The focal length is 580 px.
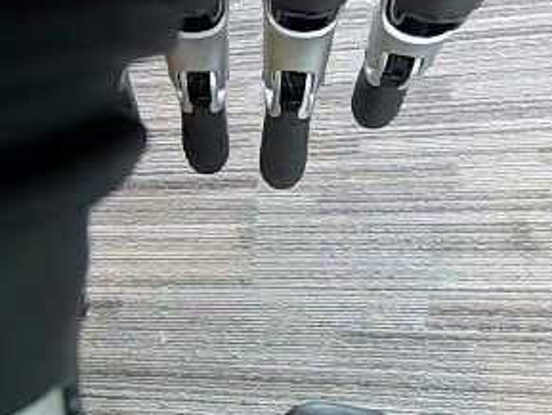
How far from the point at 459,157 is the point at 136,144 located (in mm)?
564

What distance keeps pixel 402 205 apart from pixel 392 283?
0.080 meters

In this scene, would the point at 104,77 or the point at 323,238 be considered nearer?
the point at 104,77

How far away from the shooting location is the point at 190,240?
614mm

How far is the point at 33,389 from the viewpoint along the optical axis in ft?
0.202

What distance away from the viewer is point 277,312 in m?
0.574

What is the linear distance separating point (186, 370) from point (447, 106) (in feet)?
1.247

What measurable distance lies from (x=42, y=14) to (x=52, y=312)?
0.104 ft

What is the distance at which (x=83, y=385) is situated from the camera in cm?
58.6

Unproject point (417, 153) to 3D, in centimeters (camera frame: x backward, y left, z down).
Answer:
(-59.7, -14.4, -5.6)

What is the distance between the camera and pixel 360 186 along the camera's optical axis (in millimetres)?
598

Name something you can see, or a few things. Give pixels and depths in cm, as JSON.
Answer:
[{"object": "floor", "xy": [528, 184], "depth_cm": 56.8}]

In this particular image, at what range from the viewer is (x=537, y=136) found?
58.0 cm

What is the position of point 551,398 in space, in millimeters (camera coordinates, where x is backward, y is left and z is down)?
(-510, -233, 162)

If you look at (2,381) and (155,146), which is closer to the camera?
(2,381)

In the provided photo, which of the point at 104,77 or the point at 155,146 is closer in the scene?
the point at 104,77

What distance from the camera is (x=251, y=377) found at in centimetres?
55.9

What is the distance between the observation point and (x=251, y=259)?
0.595 m
